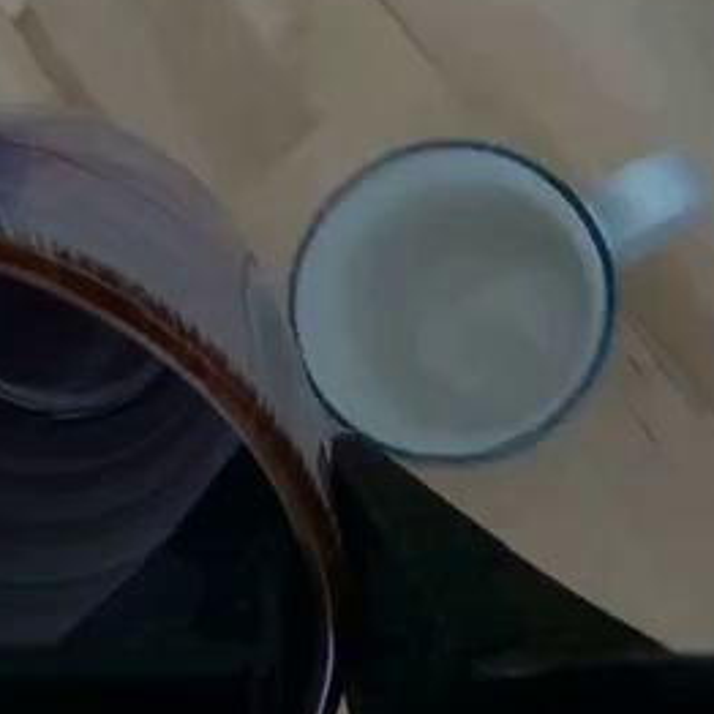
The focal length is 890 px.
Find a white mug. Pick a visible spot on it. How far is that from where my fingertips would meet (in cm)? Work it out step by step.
Where the fingertips would meet: at (319, 484), depth ≈ 11.0 cm
White mug: at (494, 325), depth ≈ 32.8 cm
Ahead = object depth - fingertip depth = 32.8 - 11.0 = 21.8 cm
Right of the fingertips ≈ 8.5 cm
Down from the fingertips ≈ -2.1 cm
Total distance = √(ahead² + right² + down²) = √(21.8² + 8.5² + (-2.1)²) = 23.5 cm
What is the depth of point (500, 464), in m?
0.326
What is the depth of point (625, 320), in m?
0.309
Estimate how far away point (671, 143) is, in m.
0.306
